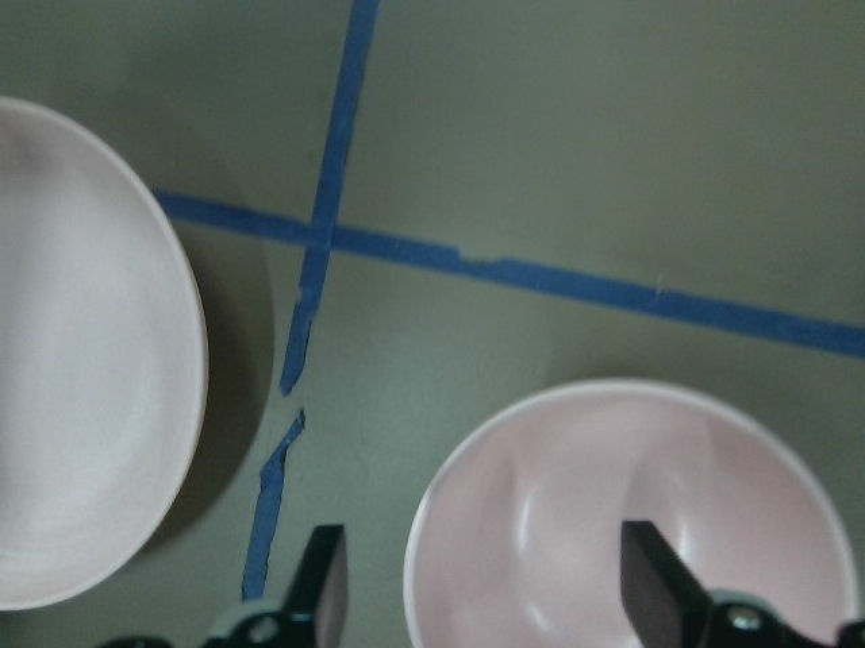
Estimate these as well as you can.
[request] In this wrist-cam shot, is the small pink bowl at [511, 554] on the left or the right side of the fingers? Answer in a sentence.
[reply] Horizontally, the small pink bowl at [511, 554] is offset from the gripper to the right.
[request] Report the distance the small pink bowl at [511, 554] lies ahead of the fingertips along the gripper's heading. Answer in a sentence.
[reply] Along the gripper's pointing direction, the small pink bowl at [511, 554] lies ahead of the fingertips by 6.1 cm.
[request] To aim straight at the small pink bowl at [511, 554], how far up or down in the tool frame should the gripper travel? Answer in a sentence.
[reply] Relative to where the jaws point in the wrist view, the small pink bowl at [511, 554] is 3.0 cm down.
